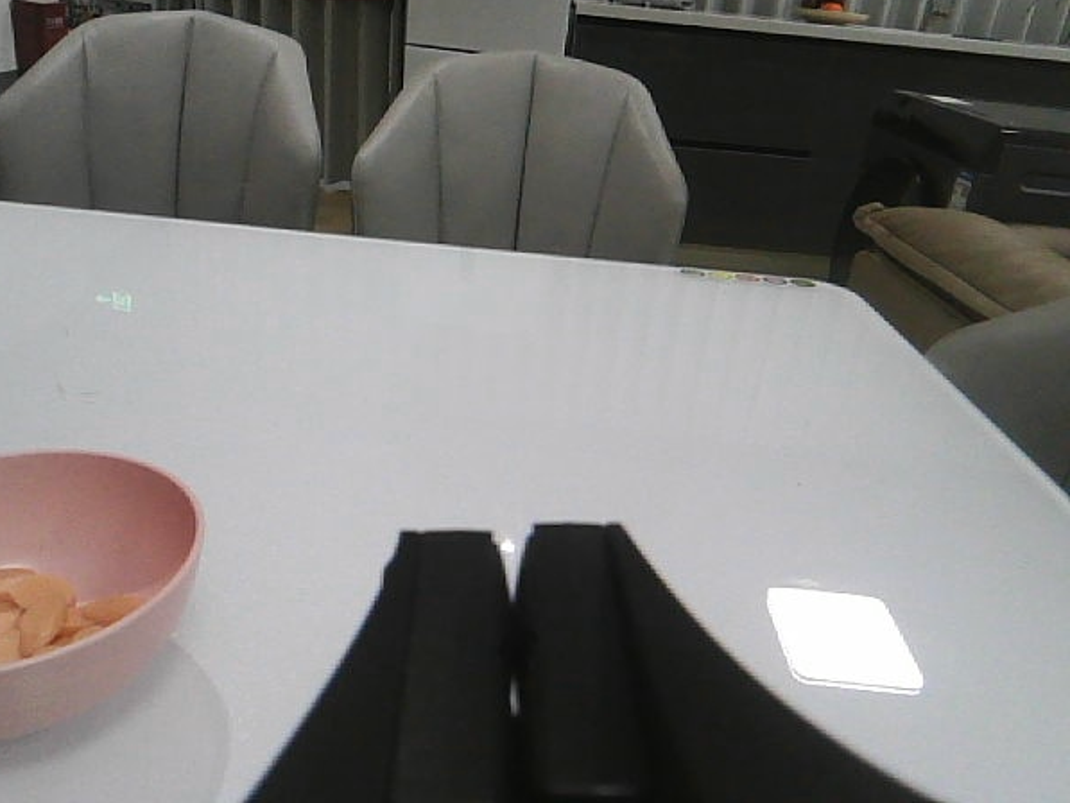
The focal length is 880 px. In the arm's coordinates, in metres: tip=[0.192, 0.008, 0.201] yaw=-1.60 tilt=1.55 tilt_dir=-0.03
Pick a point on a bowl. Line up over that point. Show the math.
Bowl: at (31, 698)
Spot straight below the gripper: (514, 594)
Error right in the picture ≈ -0.143 m
Error up in the picture ≈ 0.121 m (as if seen from straight overhead; perspective puts the point's pixel below the landing spot)
Picture right, in the arm's axes = (cos(yaw), sin(yaw)) = (cos(-1.60), sin(-1.60)) = (-0.029, -1.000)
Picture up, in the arm's axes = (-sin(yaw), cos(yaw)) = (1.000, -0.029)
Move = error right × picture right + error up × picture up = -0.143 × (-0.029, -1.000) + 0.121 × (1.000, -0.029) = (0.125, 0.139) m
Goal = tip + move = (0.192, 0.008) + (0.125, 0.139) = (0.317, 0.147) m
Distance to move = √(0.125² + 0.139²) = 0.187 m
Lined up to begin with (within 0.02 m)? 0.187 ≥ 0.02, so no
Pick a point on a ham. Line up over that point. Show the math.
Ham: at (22, 615)
Spot straight below the gripper: (514, 594)
Error right in the picture ≈ -0.184 m
Error up in the picture ≈ 0.190 m (as if seen from straight overhead; perspective puts the point's pixel below the landing spot)
Picture right, in the arm's axes = (cos(yaw), sin(yaw)) = (cos(-1.60), sin(-1.60)) = (-0.029, -1.000)
Picture up, in the arm's axes = (-sin(yaw), cos(yaw)) = (1.000, -0.029)
Move = error right × picture right + error up × picture up = -0.184 × (-0.029, -1.000) + 0.190 × (1.000, -0.029) = (0.195, 0.178) m
Goal = tip + move = (0.192, 0.008) + (0.195, 0.178) = (0.387, 0.186) m
Distance to move = √(0.195² + 0.178²) = 0.264 m
Lined up to begin with (within 0.02 m)? 0.264 ≥ 0.02, so no
